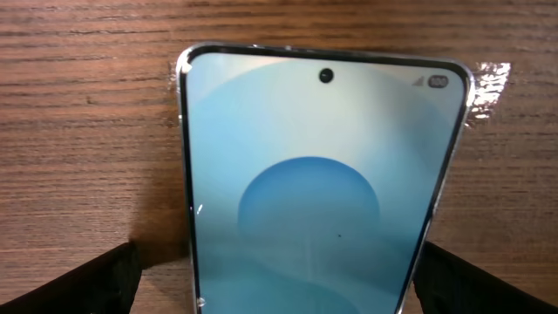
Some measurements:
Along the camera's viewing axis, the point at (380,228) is 8.6 cm out.
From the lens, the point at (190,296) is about 10.4 cm away.
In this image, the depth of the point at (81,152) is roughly 8.2 cm.
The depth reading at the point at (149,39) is 7.1 cm.
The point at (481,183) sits 8.6 cm from the camera.
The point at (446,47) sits 7.1 cm from the camera.
